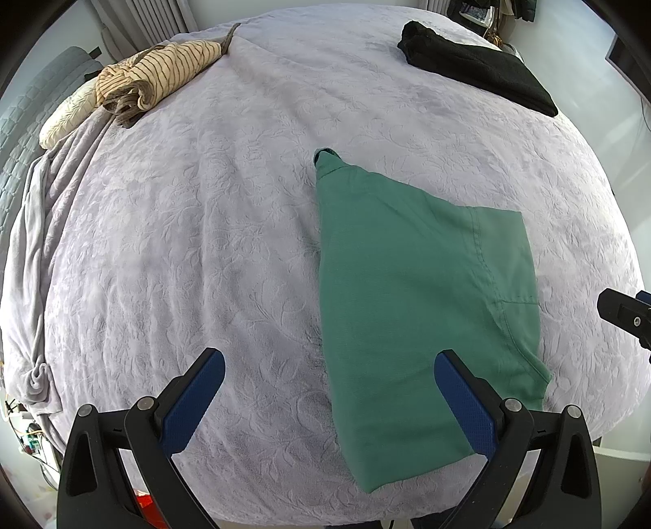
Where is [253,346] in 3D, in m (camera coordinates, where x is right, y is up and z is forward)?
(-0.084, -0.084, 0.273)

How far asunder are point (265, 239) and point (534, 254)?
391mm

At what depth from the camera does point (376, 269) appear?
238 mm

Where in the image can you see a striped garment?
[158, 77]

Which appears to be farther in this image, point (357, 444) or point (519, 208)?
point (519, 208)

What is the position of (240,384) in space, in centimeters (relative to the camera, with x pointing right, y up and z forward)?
(-9.9, -12.9, 25.8)

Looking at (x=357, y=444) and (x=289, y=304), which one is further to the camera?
(x=289, y=304)

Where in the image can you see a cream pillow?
[60, 121]

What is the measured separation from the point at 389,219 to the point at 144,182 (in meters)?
0.478

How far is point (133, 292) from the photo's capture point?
31.5 centimetres

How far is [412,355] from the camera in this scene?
0.213m

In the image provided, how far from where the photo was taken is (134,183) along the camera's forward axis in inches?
15.50

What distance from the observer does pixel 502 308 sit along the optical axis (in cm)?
22.0

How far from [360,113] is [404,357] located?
391mm

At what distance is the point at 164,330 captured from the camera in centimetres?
29.1

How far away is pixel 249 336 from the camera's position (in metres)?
0.278

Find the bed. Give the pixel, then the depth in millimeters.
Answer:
[183,244], 331 millimeters

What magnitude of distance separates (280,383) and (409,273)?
0.181 metres

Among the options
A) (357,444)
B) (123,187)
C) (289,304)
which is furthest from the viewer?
(123,187)

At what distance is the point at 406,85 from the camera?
0.385 meters
